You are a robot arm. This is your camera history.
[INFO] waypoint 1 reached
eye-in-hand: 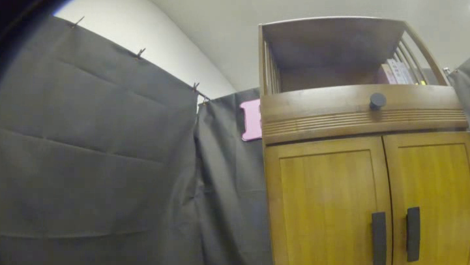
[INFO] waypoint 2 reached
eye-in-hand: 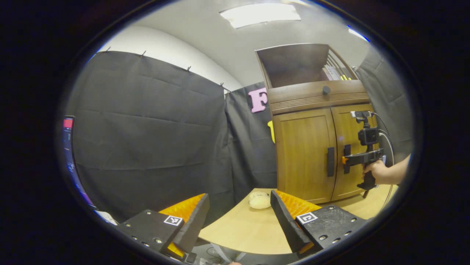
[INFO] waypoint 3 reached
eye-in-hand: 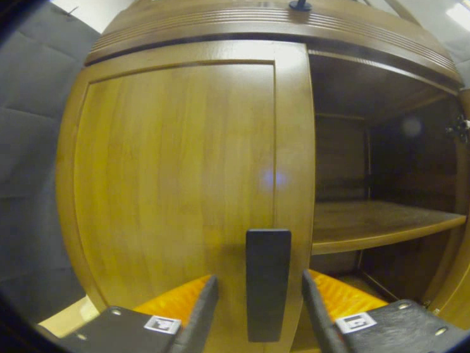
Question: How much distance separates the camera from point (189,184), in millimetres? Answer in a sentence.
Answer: Point (189,184) has a depth from the camera of 138 mm.

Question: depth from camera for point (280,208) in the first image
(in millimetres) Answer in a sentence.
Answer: The range from the camera to point (280,208) in the first image is 254 mm.

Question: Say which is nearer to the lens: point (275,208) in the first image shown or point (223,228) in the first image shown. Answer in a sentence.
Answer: Of the two, point (275,208) in the first image shown and point (223,228) in the first image shown, the one nearest the camera is point (275,208) in the first image shown.

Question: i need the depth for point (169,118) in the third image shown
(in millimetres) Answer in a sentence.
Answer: The range from the camera to point (169,118) in the third image shown is 138 mm.

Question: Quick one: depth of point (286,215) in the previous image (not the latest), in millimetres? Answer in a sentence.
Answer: The distance from the camera to point (286,215) in the previous image (not the latest) is 70 mm.

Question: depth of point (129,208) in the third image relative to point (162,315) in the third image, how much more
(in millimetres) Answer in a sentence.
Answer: The additional distance from the camera to point (129,208) in the third image, beyond point (162,315) in the third image, is 70 mm.

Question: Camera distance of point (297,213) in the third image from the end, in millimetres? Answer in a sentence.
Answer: Point (297,213) in the third image from the end is at a depth of 245 mm.

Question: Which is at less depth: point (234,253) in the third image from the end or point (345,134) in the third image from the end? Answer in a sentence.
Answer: Looking at point (234,253) in the third image from the end and point (345,134) in the third image from the end, what sits nearer the lens is point (345,134) in the third image from the end.

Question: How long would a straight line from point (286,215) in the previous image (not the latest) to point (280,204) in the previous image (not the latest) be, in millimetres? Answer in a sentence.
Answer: Taking depth into account, point (286,215) in the previous image (not the latest) and point (280,204) in the previous image (not the latest) are 20 mm apart.

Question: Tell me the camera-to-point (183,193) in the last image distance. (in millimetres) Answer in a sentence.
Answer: The depth of point (183,193) in the last image is 138 mm.

